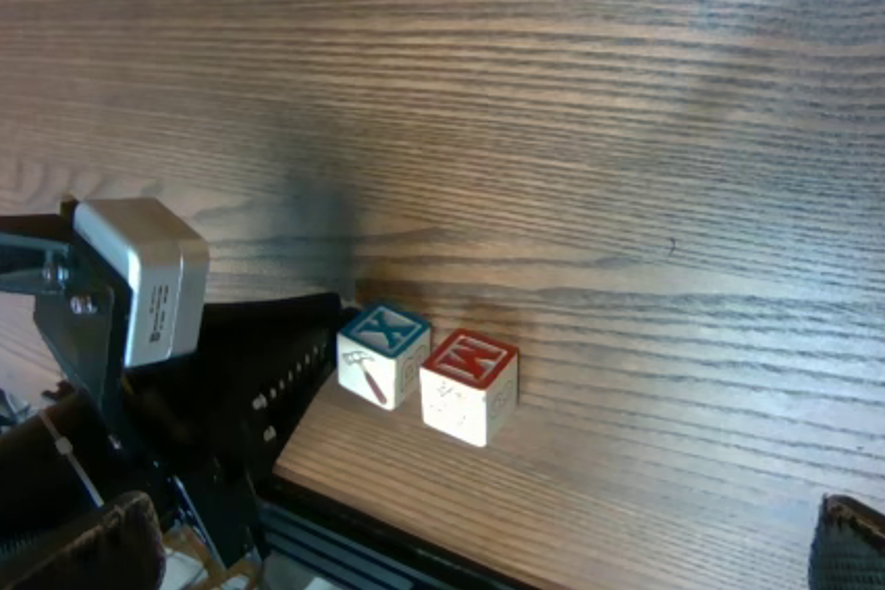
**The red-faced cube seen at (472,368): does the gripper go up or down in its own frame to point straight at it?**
down

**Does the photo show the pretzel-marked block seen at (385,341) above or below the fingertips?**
above

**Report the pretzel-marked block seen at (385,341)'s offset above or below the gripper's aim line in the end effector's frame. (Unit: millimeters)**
69 down

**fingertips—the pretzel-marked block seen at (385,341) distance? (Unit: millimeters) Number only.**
195

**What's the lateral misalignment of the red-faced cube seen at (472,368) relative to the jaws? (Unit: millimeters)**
5 to the left

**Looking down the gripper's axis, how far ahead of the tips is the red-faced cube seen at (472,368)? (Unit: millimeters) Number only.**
155

